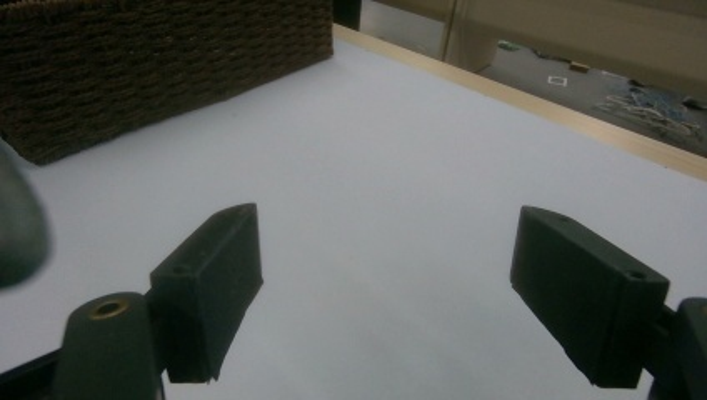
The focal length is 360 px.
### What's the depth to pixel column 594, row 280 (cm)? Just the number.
7.4

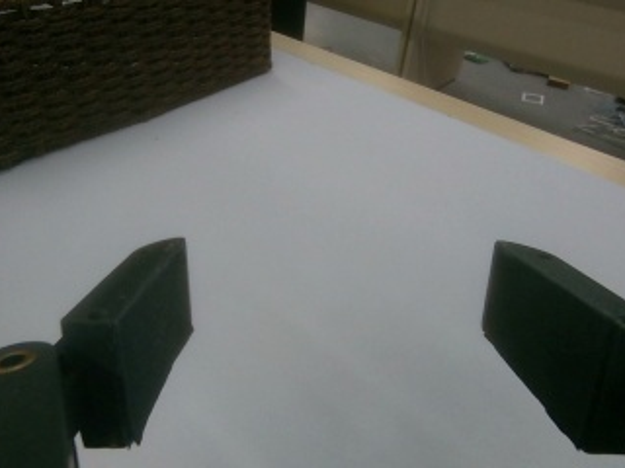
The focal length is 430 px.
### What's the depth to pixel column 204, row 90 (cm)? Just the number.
45.1

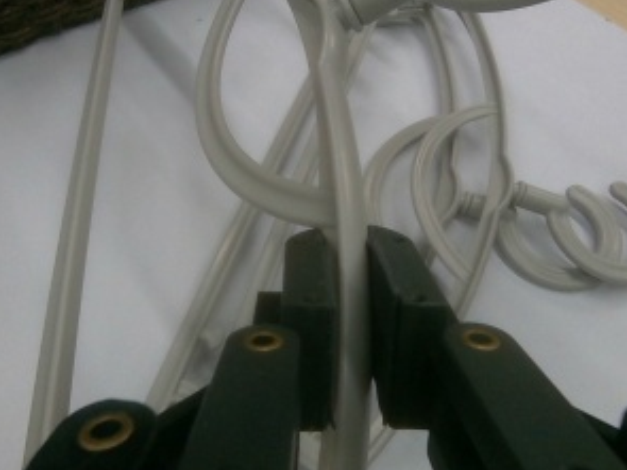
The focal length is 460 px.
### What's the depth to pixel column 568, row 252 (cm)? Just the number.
23.0

